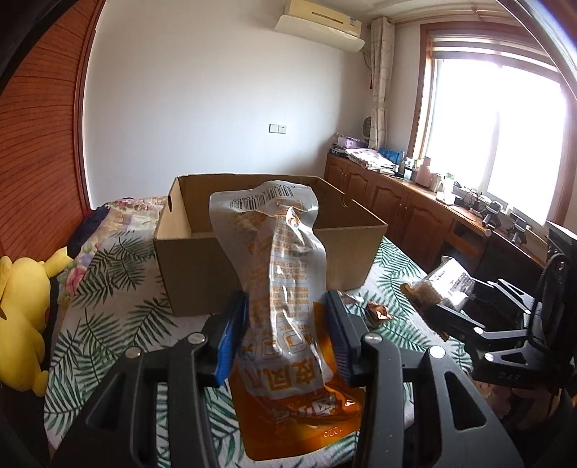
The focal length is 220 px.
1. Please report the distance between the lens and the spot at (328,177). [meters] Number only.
2.264
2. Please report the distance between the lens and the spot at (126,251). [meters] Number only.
0.346
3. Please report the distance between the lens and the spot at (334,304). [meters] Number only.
0.100
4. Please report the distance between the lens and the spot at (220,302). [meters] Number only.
0.262
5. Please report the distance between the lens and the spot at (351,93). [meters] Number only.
1.916
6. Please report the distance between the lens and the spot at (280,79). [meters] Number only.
1.654
